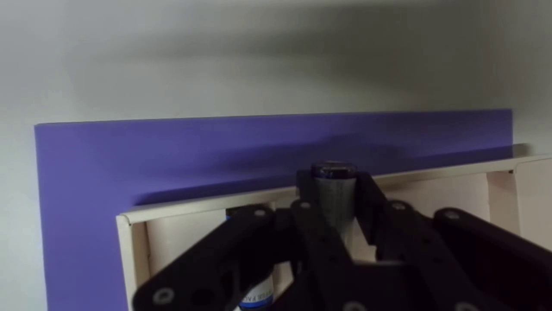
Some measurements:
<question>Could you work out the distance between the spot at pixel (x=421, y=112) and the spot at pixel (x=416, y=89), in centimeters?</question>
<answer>1.7 cm</answer>
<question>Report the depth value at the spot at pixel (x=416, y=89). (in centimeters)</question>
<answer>22.8 cm</answer>
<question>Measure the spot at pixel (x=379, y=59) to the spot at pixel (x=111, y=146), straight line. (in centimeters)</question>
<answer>18.9 cm</answer>
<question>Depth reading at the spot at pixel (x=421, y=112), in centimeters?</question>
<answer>22.9 cm</answer>
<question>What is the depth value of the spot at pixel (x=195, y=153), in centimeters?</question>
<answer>20.6 cm</answer>
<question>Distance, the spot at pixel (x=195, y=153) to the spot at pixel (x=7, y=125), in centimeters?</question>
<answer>11.1 cm</answer>
